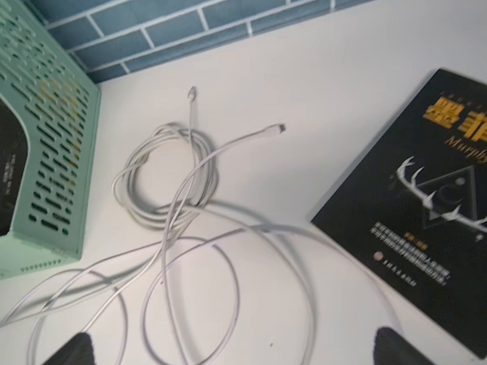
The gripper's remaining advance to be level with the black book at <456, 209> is 5.6in.
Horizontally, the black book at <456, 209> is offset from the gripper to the right.
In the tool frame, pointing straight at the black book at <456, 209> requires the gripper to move down.
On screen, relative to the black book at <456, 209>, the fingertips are lower.
